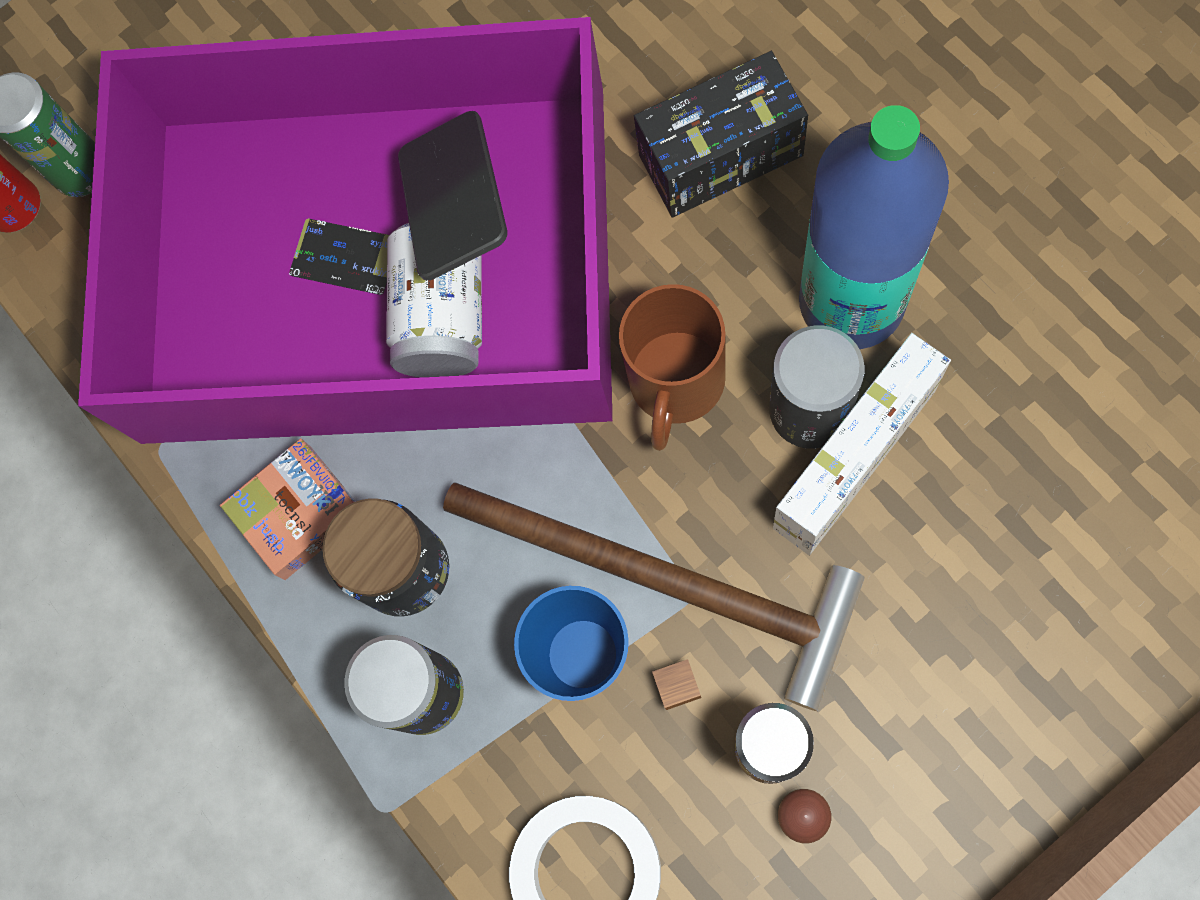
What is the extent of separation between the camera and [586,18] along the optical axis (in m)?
1.127

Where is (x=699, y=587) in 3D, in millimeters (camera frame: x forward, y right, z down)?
(1107, 77, 107)

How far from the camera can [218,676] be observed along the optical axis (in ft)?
6.115

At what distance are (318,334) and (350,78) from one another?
0.216 meters

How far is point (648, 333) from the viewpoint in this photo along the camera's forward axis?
1.159 metres

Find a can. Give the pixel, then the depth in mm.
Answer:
[403, 686], 1011 mm

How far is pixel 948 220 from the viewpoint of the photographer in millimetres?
1187

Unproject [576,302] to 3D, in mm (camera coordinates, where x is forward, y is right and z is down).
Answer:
(1195, -20, -124)

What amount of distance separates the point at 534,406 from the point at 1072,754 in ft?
1.606

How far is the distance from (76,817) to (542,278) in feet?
3.559

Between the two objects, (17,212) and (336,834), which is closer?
(17,212)

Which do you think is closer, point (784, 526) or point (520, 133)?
point (784, 526)

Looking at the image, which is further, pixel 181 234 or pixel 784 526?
pixel 181 234

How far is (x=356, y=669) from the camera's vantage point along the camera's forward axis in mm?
1017

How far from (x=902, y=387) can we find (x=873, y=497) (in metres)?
0.111

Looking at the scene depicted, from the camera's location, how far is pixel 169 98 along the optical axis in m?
1.220

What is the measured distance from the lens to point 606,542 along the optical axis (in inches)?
44.29

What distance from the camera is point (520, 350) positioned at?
1.190 m
